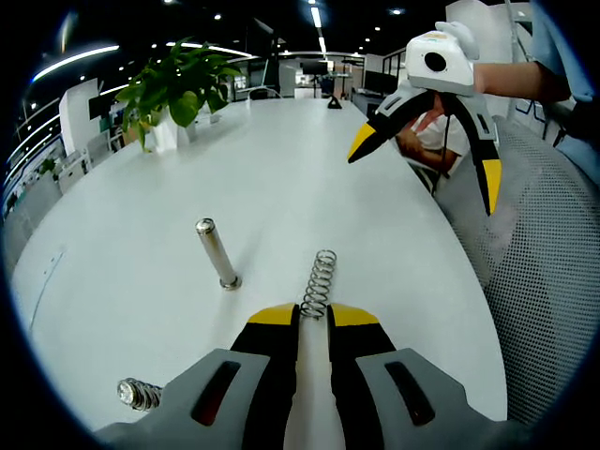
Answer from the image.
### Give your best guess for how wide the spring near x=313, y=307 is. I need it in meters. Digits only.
0.016

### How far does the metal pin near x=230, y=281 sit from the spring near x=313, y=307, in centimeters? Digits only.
6.1

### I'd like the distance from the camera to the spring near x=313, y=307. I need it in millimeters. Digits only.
122

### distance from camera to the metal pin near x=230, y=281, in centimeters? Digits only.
12.9

